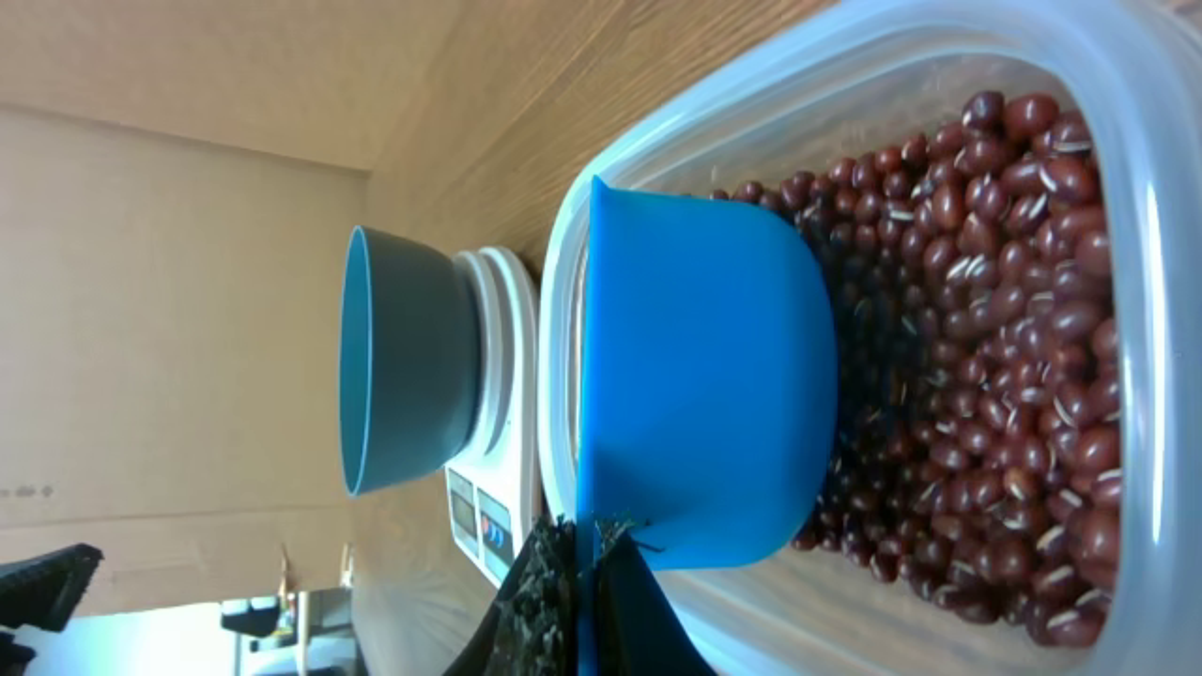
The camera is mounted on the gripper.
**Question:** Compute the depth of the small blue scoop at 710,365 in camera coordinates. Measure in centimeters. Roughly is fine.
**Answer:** about 11 cm

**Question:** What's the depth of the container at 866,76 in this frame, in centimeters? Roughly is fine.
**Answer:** about 10 cm

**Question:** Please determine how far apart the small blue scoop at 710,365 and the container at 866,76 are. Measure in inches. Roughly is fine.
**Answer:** about 2 in

